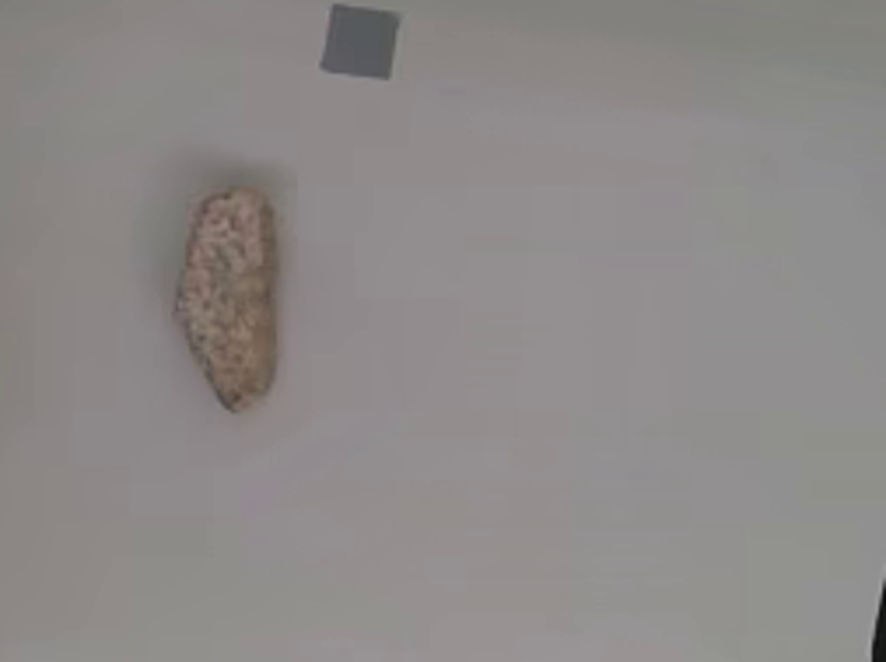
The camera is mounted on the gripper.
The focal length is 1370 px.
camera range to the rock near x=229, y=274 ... 45 cm
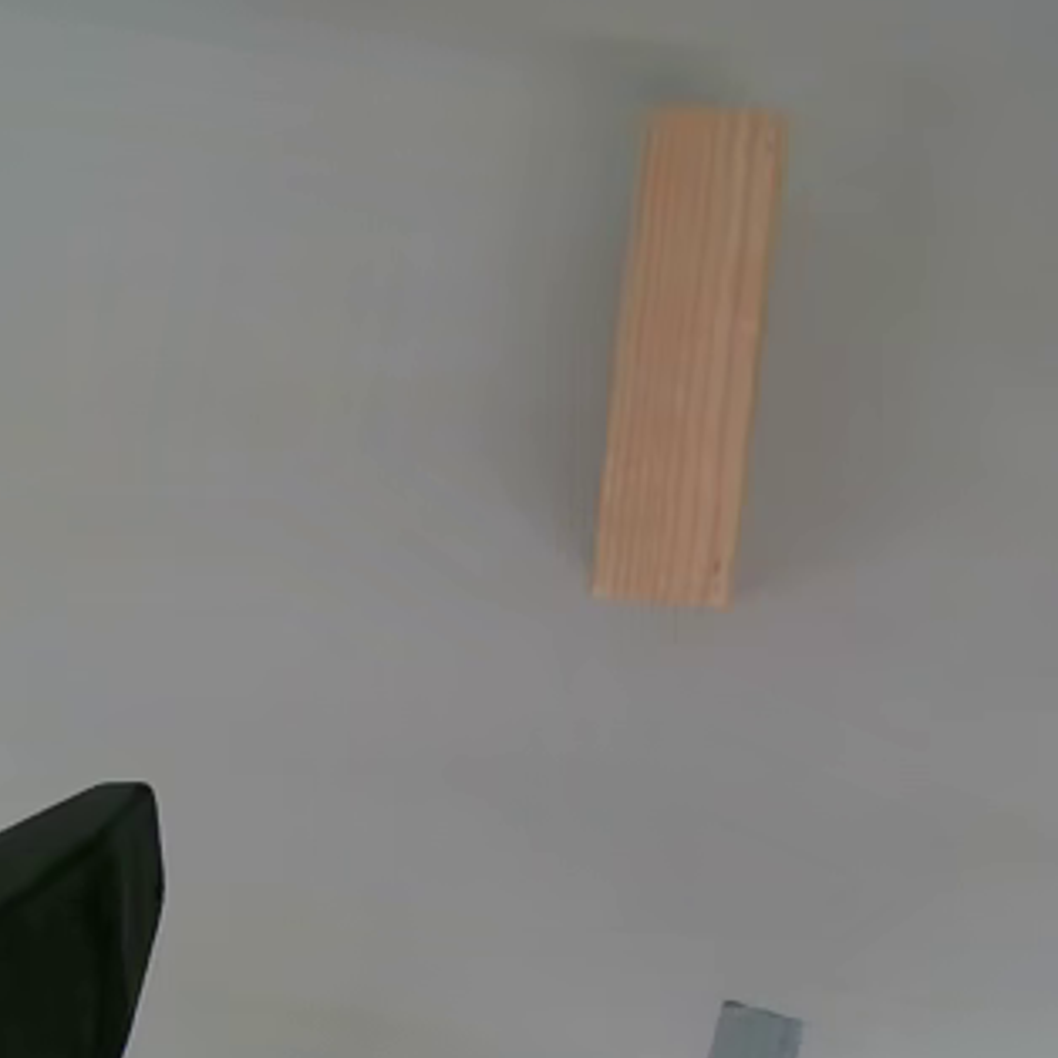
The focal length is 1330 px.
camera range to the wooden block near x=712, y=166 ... 32 cm
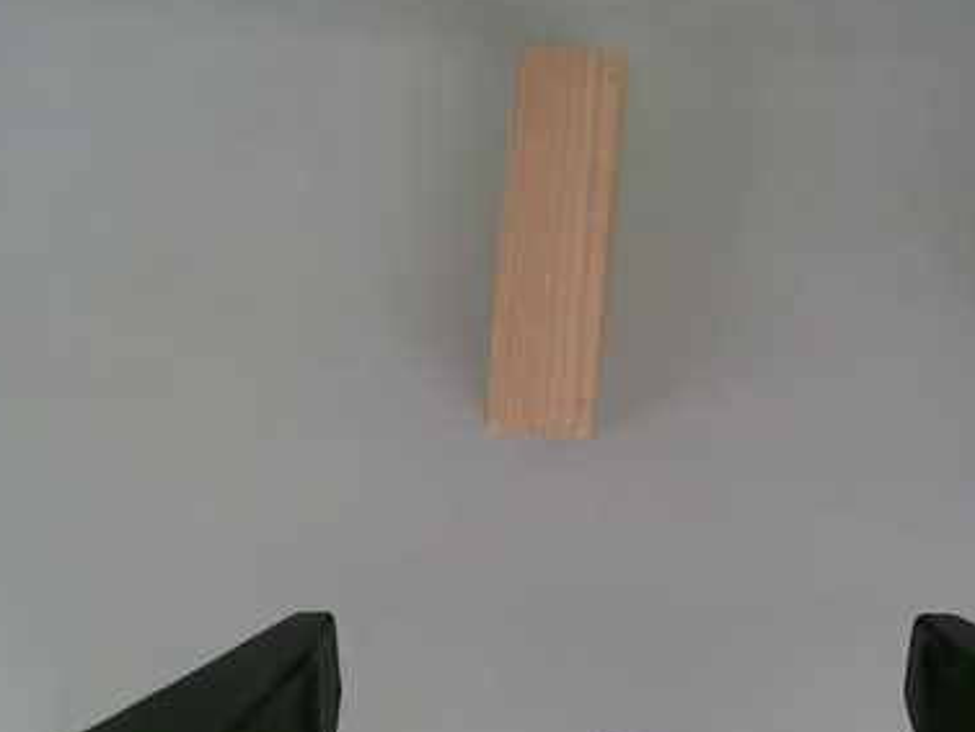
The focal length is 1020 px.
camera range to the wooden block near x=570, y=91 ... 32 cm
